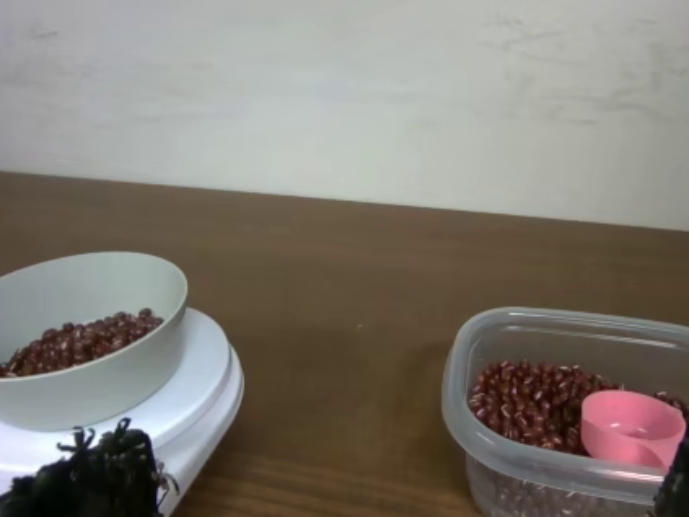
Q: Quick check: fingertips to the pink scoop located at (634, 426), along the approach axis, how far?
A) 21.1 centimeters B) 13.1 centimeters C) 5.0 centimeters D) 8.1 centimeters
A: B)
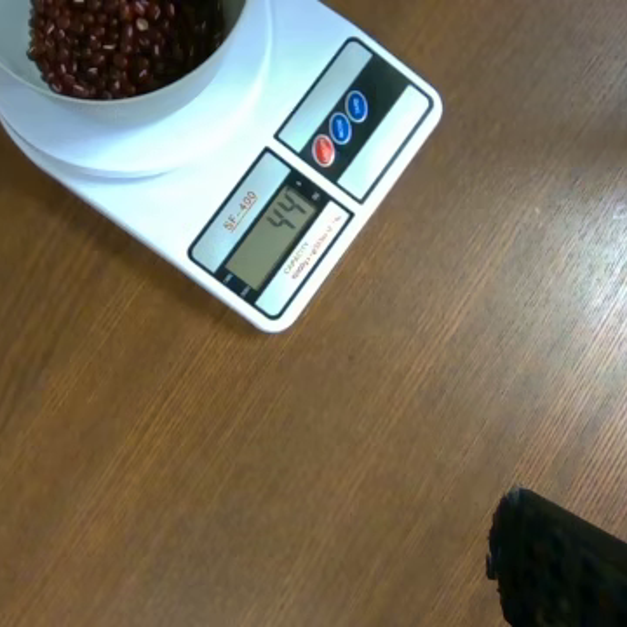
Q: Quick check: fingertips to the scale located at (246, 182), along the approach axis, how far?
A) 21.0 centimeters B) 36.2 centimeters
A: A)
